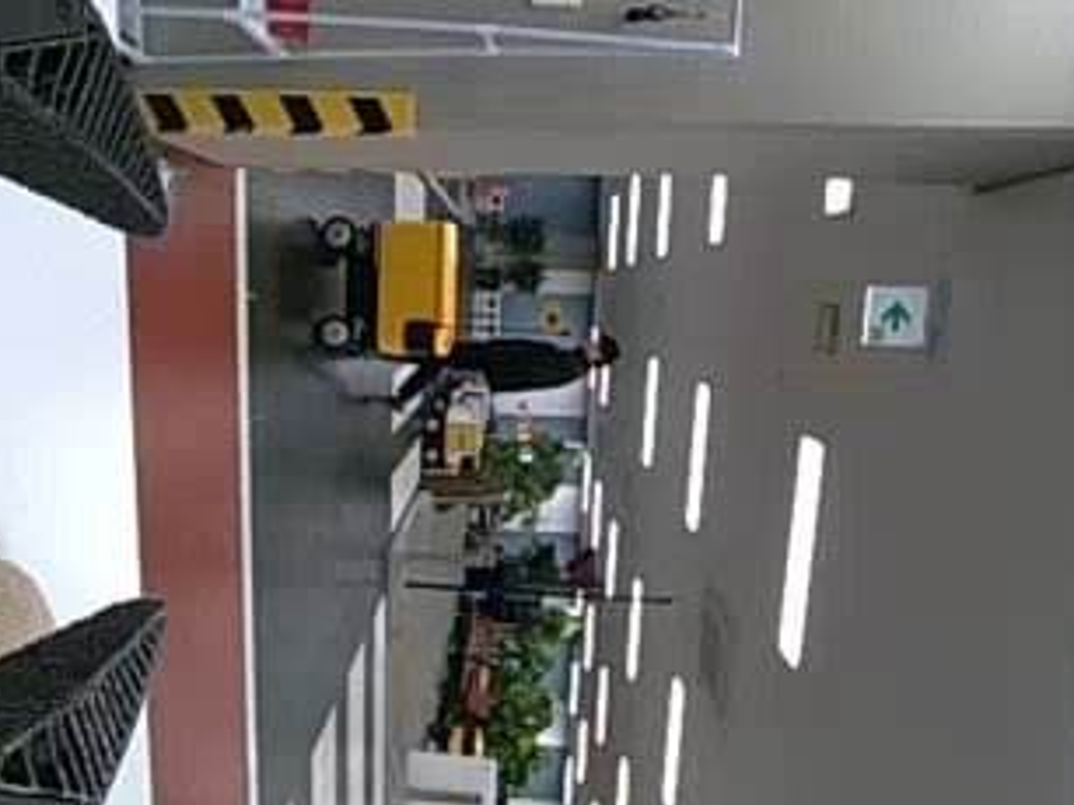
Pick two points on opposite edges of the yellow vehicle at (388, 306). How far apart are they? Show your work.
Real size ≈ 71.7 cm
Edges: (387, 355), (392, 222)
Size in the image = √((392 − 387)² + (355 − 222)²) = 133 px
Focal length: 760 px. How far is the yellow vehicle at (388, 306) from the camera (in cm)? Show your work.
Depth = focal length × real size / size in the image = 760 × 71.7 / 133 = 409.7 cm
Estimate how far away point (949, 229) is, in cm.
280.7
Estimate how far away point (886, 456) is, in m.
3.23
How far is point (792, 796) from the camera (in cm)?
416.1
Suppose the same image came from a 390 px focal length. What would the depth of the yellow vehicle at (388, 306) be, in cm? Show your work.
Depth = focal length × real size / size in the image = 390 × 71.7 / 133 = 210.2 cm
